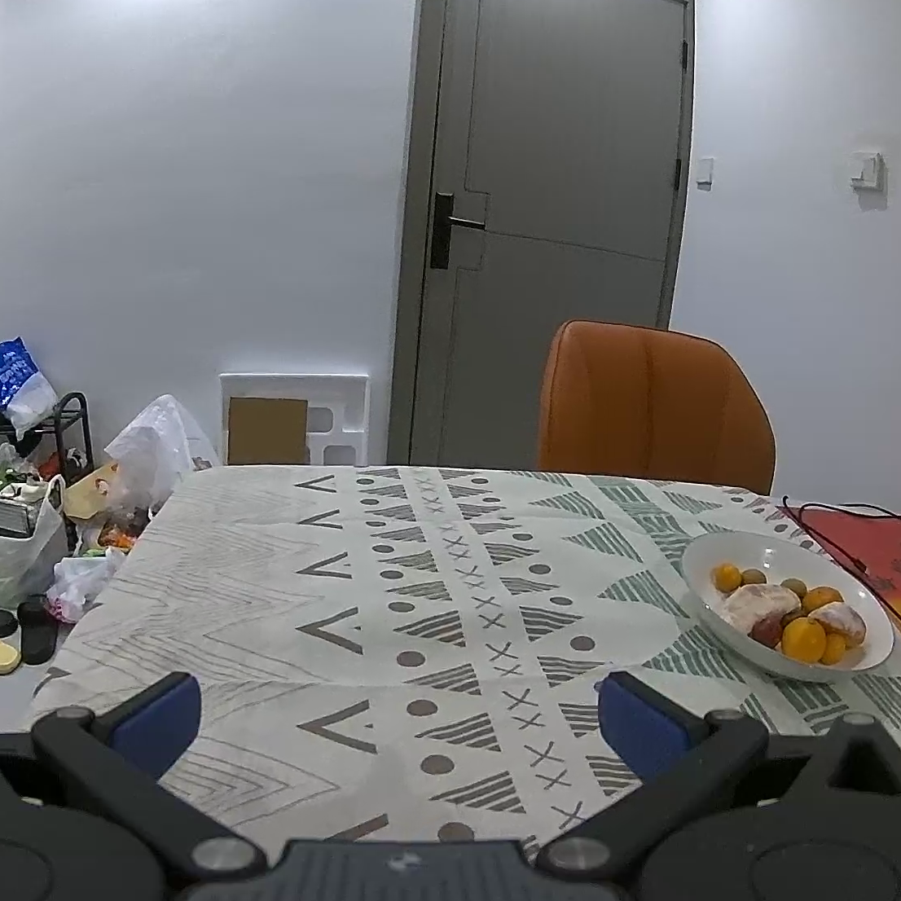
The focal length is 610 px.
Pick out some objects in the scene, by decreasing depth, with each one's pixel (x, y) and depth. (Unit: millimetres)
brown cardboard box: [268, 430], 1797 mm
white plastic bag: [164, 442], 1602 mm
white plastic bag: [79, 580], 1493 mm
black shoe: [39, 629], 1437 mm
brown leather chair: [621, 400], 911 mm
white bowl: [780, 559], 491 mm
orange fruit: [727, 578], 472 mm
orange fruit: [816, 598], 418 mm
orange fruit: [836, 647], 377 mm
orange fruit: [804, 639], 375 mm

